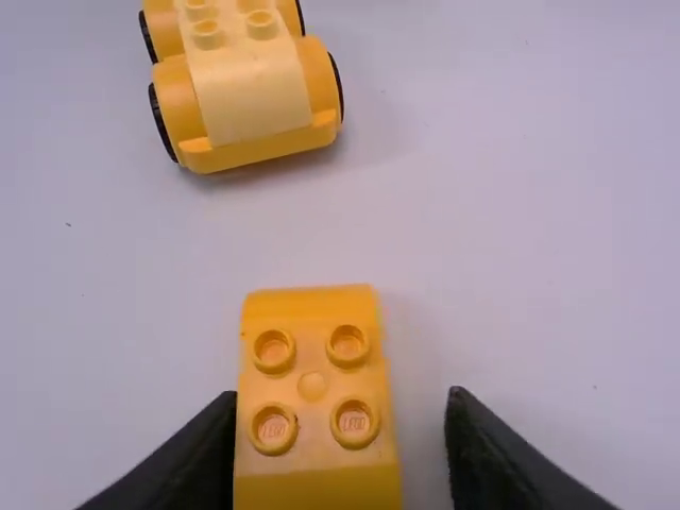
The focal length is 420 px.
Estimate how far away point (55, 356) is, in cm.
11.2
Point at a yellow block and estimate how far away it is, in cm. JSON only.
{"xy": [315, 424], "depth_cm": 8.1}
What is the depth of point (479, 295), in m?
0.122
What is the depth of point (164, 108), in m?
0.121
